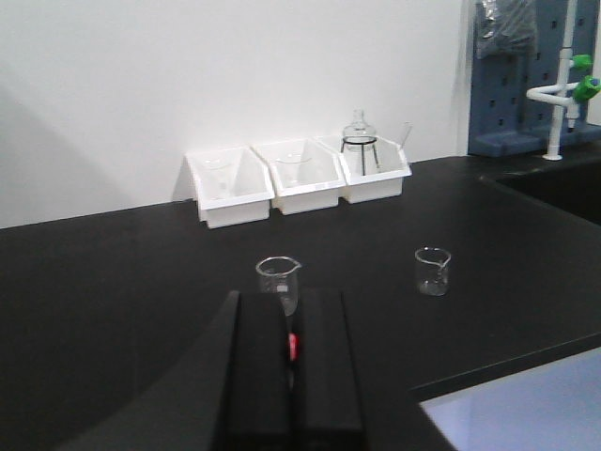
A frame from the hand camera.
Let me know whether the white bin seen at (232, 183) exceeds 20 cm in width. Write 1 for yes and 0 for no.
0
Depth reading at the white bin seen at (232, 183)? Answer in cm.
roughly 110.7 cm
